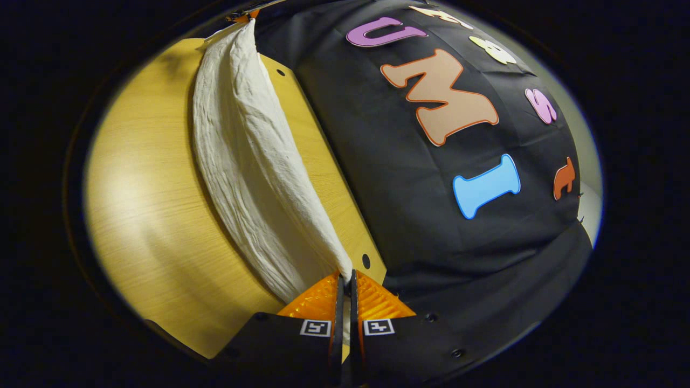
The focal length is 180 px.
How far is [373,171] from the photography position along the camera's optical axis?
0.556m

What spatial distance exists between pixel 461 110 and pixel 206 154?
24.22 inches

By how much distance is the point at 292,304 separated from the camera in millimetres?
81

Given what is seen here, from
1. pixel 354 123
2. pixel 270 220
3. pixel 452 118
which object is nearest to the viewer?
pixel 270 220

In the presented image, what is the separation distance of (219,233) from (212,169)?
0.080 m

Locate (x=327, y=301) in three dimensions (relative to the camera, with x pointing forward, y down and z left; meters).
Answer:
(0.087, 0.071, 0.011)

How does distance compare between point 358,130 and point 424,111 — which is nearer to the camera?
point 424,111

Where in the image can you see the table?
(146, 205)

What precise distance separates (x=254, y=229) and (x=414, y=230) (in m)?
0.526

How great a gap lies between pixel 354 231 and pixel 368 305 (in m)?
0.449

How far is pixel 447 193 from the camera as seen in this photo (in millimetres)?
484

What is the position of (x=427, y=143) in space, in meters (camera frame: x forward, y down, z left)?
(0.465, -0.191, -0.252)

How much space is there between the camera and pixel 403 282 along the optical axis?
2.076 ft

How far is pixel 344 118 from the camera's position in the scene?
56.0cm

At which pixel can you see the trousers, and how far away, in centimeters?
(243, 156), 13.3 centimeters

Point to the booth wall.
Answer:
(431,226)

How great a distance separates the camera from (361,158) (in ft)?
1.846

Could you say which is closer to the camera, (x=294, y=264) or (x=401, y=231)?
(x=294, y=264)

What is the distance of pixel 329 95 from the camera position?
553 mm

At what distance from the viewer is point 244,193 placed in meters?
0.142
